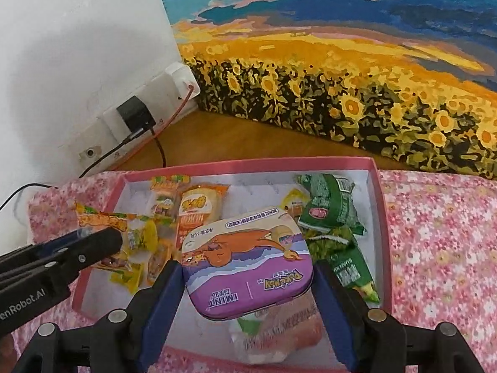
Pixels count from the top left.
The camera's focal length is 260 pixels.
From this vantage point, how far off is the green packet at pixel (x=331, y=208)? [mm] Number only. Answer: 184
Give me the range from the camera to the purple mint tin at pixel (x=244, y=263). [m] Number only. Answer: 0.112
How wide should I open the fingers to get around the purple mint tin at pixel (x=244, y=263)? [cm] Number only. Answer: 5.8
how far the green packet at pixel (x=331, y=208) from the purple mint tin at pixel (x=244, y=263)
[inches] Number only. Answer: 3.8
